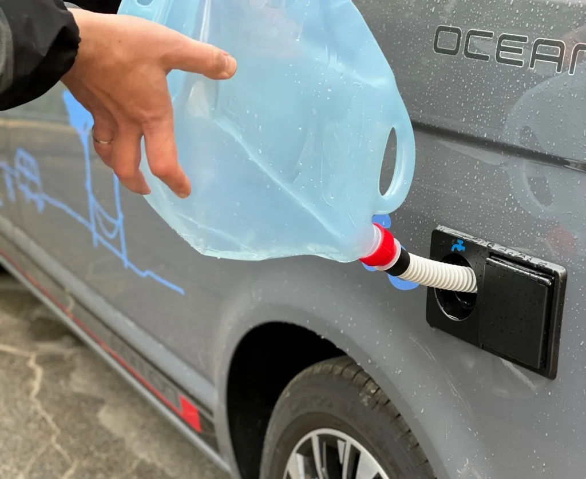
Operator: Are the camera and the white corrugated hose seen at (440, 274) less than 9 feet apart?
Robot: Yes.
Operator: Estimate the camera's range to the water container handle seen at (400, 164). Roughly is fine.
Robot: 4 feet.
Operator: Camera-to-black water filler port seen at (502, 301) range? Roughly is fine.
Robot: 4 feet.
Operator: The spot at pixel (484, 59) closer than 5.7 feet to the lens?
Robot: Yes.
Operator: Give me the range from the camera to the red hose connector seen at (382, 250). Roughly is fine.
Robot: 4 feet.
